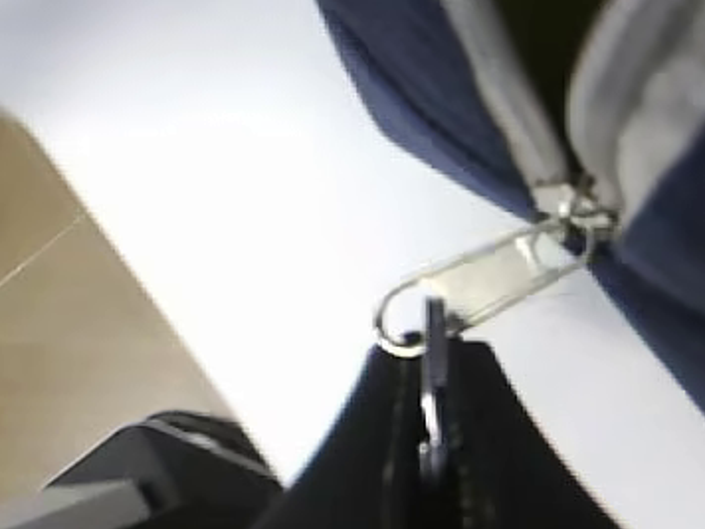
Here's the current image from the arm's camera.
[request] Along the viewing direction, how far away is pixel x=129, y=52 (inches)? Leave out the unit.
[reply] 10.8
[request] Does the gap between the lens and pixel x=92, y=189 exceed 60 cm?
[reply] nope
